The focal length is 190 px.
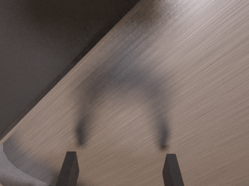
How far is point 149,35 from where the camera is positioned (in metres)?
0.090

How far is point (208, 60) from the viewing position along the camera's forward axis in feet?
0.319

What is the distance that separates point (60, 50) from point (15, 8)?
0.087 feet

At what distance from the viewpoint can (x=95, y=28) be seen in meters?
0.092

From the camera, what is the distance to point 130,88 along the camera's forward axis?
10.8 centimetres

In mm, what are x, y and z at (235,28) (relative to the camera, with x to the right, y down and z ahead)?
(52, -30, 88)

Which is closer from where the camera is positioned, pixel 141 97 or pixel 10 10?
pixel 10 10

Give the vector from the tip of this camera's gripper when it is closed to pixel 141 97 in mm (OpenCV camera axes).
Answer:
(12, -46, -21)

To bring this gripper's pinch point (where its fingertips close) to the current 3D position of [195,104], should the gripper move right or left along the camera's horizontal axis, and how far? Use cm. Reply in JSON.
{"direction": "right", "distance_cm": 4.6}

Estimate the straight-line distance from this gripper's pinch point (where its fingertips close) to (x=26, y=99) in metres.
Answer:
0.076

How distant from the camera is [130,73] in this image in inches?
4.04

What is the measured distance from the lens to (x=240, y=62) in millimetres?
98

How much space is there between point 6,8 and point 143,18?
0.209 ft

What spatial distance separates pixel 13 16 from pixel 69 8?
0.028 metres

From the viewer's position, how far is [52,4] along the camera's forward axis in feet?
0.282

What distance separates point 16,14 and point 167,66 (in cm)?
7.9

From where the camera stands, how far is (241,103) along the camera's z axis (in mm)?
113

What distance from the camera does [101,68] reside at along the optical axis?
101 millimetres

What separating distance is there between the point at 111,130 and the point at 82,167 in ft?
0.166

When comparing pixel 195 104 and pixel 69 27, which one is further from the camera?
pixel 195 104

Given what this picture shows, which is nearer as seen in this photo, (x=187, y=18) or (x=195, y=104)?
(x=187, y=18)

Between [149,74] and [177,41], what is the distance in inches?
0.90

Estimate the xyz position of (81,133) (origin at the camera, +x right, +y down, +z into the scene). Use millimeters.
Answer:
(-30, 28, 130)

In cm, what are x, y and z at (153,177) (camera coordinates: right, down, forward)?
(2.4, 7.2, 16.0)
